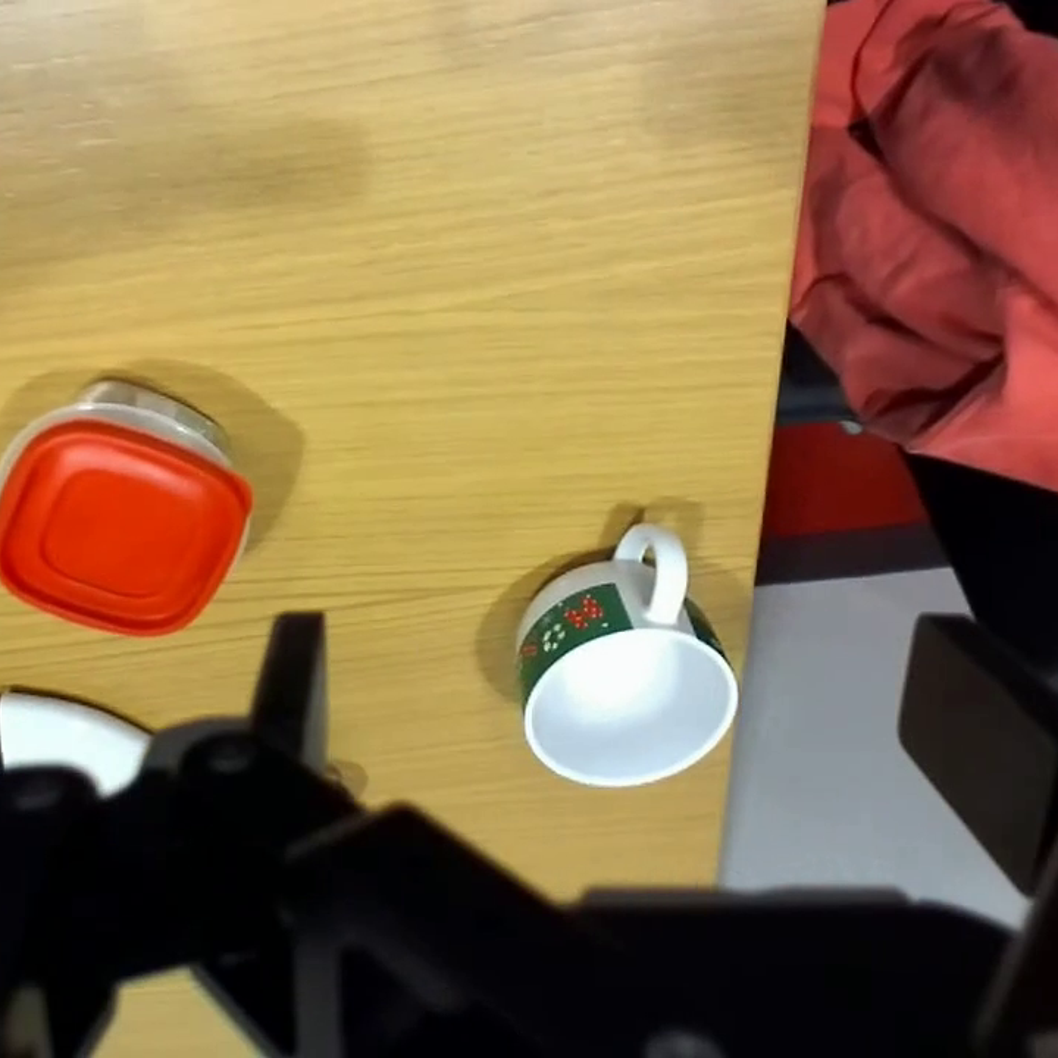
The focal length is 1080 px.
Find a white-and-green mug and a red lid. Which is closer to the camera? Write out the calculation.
White-and-green mug: at (629, 706), depth ≈ 65.9 cm
Red lid: at (122, 525), depth ≈ 54.5 cm
Compare the depths: 54.5 < 65.9
Closer: red lid
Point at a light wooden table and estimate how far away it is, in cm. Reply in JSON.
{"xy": [416, 296], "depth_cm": 56.1}
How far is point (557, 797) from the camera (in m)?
0.801
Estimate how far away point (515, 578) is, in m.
0.678
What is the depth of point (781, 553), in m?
1.721
